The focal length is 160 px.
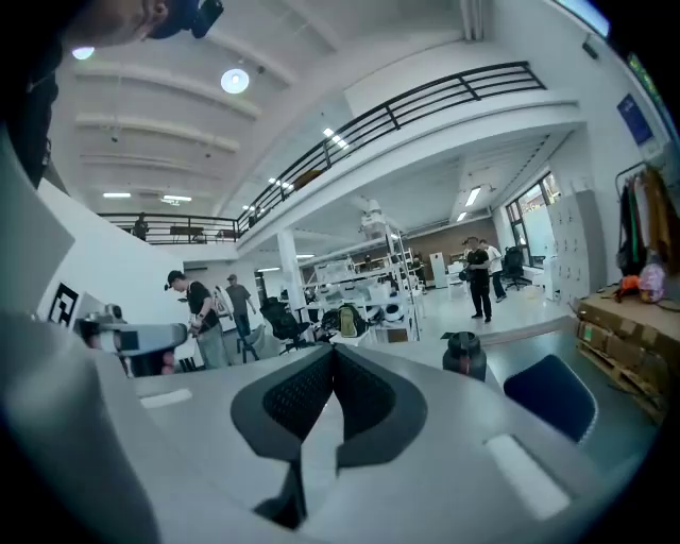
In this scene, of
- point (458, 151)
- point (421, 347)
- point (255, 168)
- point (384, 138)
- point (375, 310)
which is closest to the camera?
point (421, 347)

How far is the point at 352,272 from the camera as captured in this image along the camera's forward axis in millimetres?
2391

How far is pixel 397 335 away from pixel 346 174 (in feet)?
8.093

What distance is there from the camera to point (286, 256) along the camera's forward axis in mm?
3074

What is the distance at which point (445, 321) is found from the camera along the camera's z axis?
9.310 feet

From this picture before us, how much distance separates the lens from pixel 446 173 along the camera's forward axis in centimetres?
227.1

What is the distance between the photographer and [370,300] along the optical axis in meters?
2.267

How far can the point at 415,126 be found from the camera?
4.667 ft

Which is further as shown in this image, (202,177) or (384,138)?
(202,177)

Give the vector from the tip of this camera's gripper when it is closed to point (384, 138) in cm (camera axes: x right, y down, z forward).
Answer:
(60.0, -166.5, 156.1)

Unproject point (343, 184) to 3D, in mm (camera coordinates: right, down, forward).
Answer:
(96, -1182, 2159)

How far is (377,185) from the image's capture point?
206.5cm

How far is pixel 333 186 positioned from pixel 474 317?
3.575 metres

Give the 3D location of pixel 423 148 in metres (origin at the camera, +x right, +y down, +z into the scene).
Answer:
(1.005, -1.379, 1.487)

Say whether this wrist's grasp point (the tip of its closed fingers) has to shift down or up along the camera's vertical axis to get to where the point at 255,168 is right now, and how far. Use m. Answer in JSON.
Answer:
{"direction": "up", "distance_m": 3.002}

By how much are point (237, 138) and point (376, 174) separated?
5246mm

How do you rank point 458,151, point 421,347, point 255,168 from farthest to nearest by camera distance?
point 255,168 > point 458,151 > point 421,347

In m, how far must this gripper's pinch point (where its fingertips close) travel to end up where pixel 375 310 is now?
2.408

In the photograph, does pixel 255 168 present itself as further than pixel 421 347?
Yes

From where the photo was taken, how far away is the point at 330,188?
7.519 ft

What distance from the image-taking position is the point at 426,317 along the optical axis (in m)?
3.393

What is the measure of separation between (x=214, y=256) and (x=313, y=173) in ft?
11.663

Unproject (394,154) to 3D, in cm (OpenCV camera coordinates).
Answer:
(71.3, -138.5, 168.9)

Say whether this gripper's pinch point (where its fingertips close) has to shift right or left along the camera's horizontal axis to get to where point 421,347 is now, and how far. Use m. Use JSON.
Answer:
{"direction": "right", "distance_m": 0.451}

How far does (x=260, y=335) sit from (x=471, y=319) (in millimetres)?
3635

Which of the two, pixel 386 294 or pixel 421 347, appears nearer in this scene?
pixel 421 347

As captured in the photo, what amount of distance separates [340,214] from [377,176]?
180.6 centimetres
